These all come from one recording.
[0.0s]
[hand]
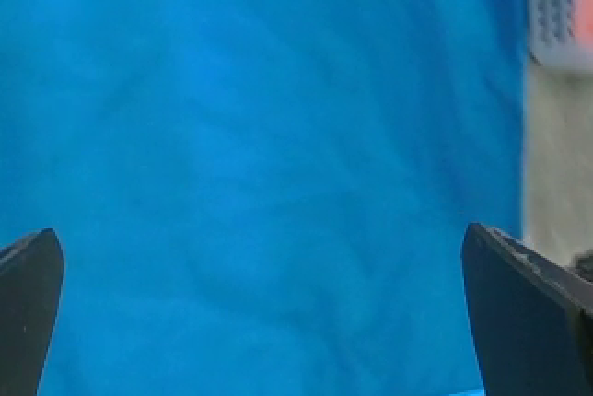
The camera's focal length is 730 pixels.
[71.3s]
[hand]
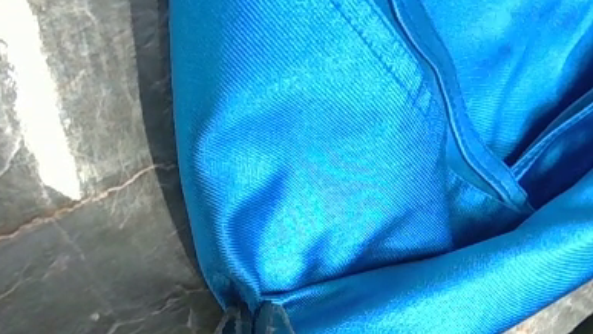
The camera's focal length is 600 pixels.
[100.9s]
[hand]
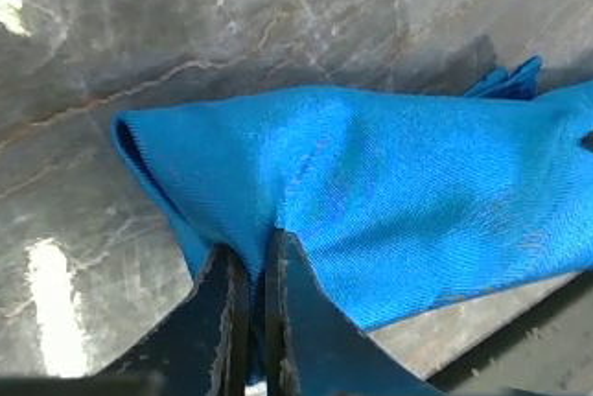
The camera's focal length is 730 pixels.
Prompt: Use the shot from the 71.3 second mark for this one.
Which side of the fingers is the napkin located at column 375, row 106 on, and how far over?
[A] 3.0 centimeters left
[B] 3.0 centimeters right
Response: B

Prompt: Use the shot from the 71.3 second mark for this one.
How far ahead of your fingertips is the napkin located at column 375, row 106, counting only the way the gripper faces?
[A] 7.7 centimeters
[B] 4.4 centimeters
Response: B

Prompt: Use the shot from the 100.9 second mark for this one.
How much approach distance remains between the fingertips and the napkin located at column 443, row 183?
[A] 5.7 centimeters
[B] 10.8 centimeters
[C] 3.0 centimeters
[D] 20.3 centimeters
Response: C

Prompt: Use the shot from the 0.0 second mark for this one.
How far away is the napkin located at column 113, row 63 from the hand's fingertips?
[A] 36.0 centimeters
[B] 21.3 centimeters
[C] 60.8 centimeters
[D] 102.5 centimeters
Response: B

